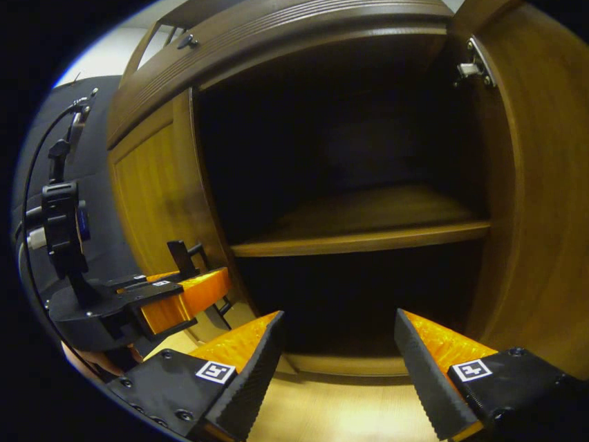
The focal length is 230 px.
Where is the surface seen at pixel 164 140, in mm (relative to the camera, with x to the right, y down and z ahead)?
(-165, -108, 220)

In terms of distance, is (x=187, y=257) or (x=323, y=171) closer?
(x=187, y=257)

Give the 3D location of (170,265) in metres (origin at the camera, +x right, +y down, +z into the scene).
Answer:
(-0.196, 0.074, 0.299)

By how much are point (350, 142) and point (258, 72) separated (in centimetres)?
31.3

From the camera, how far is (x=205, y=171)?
219 mm

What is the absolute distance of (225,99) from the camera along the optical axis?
0.244 m

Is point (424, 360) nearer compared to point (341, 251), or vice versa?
point (424, 360)

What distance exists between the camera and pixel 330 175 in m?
0.498

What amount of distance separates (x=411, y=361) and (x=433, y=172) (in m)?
0.451

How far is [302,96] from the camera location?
359 mm

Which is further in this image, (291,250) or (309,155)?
(309,155)

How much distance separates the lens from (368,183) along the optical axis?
47.1 centimetres

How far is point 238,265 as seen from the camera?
25.6 centimetres

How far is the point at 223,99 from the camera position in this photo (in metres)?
0.238

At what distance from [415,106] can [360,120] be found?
0.427ft

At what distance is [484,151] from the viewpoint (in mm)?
128

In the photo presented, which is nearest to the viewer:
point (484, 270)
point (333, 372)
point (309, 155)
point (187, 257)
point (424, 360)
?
point (424, 360)

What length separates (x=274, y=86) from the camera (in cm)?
26.1

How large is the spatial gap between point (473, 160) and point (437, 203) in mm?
95

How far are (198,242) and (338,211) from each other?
20.1 cm

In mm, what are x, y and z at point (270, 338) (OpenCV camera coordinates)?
(-18, 79, 116)

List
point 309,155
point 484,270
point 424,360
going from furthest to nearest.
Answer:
point 309,155 → point 484,270 → point 424,360

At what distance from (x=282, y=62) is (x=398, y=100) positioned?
1.069 ft
